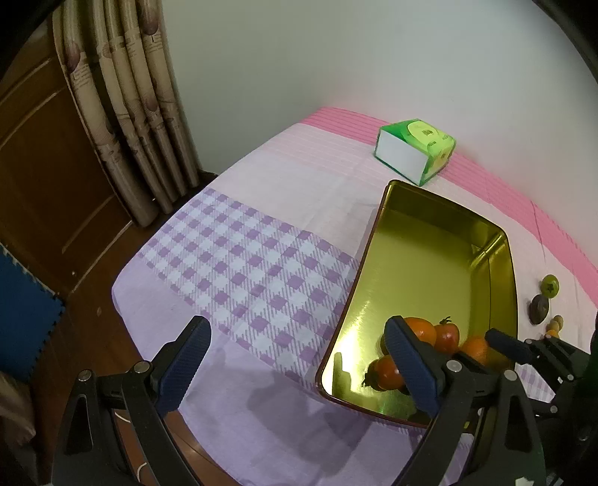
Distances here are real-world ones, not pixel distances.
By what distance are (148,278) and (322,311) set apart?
0.197 metres

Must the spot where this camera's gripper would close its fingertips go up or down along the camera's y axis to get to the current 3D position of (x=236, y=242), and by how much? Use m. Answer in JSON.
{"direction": "up", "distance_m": 0.048}

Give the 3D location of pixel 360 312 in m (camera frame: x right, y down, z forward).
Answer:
(0.059, 0.053, 0.203)

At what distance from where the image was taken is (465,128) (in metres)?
0.338

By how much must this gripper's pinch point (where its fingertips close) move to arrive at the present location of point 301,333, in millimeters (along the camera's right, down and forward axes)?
(4, 34, 63)

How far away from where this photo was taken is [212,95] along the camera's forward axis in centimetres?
63.5

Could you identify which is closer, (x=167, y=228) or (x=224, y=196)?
(x=167, y=228)

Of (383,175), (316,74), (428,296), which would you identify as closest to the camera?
(428,296)

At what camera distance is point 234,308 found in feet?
0.681

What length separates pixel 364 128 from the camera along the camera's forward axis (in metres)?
0.416

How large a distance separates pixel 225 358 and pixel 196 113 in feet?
3.081

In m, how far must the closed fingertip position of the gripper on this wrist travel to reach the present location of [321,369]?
0.043

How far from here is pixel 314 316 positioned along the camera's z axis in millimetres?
202

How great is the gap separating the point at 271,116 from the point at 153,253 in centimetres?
56.2

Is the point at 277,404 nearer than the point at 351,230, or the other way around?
the point at 277,404

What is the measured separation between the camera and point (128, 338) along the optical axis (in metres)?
0.684

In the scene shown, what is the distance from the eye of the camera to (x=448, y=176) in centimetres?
33.5

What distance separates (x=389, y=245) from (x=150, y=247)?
0.949ft

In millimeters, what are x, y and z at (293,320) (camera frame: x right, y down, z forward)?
(-3, 59, 200)

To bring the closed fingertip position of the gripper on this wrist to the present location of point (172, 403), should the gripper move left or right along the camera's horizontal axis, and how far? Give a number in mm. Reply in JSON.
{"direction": "left", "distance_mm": 46}

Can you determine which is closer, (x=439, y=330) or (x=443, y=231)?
(x=439, y=330)

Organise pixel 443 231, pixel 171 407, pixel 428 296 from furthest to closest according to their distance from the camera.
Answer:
pixel 443 231
pixel 428 296
pixel 171 407

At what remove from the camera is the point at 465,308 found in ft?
0.651

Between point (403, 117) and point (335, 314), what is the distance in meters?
0.470

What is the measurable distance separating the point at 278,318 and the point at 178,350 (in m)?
0.129

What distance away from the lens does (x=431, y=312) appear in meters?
0.199

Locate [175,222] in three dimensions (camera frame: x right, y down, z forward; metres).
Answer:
(-0.158, -0.042, 0.270)
